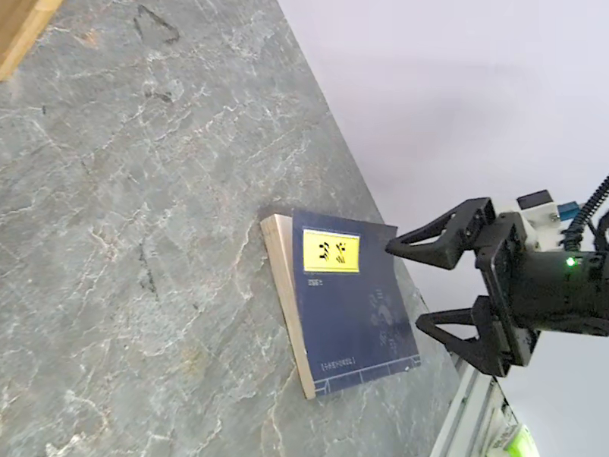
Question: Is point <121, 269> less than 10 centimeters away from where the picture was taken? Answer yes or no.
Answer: No.

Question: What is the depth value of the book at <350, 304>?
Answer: 45.6 centimeters.

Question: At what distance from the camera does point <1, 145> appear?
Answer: 24.4 centimeters.

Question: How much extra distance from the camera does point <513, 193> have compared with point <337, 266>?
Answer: 15.6 centimeters.

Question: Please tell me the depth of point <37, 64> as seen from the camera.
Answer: 28.3 centimeters.

